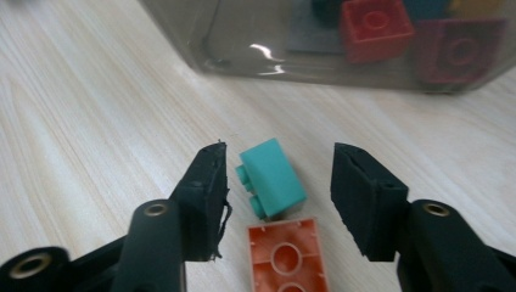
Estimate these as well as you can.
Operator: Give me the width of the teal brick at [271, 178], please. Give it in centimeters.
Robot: Approximately 2.3 cm.
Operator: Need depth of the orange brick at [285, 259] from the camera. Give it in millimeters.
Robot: I'd estimate 115 mm.
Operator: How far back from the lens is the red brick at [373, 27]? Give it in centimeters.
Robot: Roughly 15.0 cm from the viewpoint.
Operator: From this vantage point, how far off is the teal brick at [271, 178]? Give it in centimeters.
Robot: Looks like 11.7 cm.
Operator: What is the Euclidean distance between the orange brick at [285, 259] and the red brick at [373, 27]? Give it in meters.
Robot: Roughly 0.134 m in a straight line.
